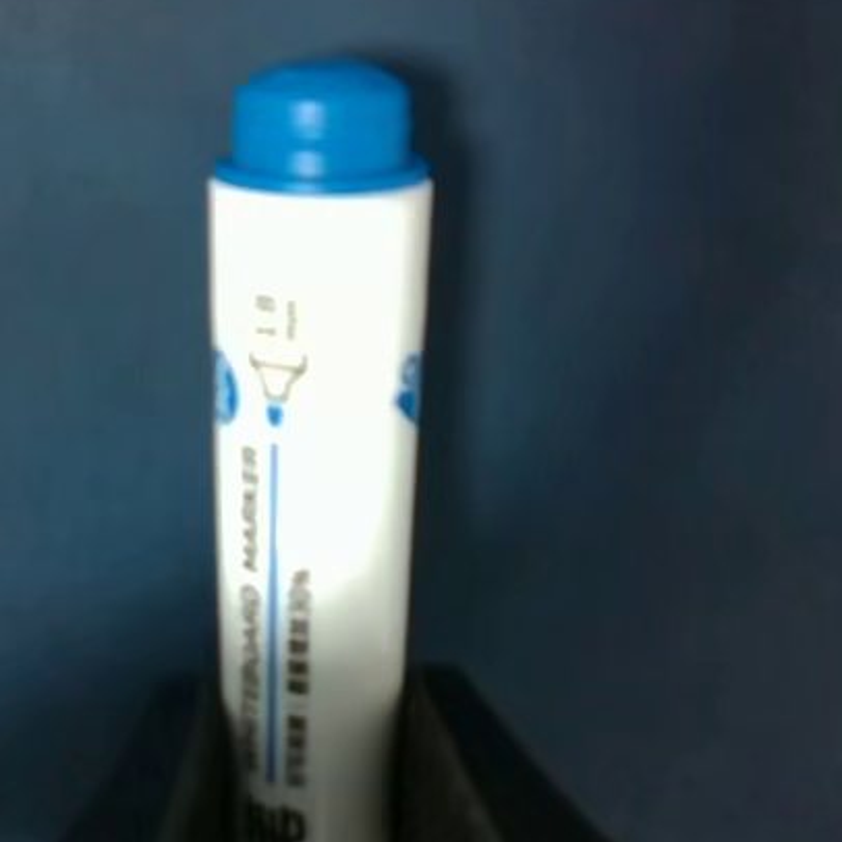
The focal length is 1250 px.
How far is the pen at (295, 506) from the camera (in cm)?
10.2
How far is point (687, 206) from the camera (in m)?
0.12
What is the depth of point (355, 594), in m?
0.10
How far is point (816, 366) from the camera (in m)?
0.13
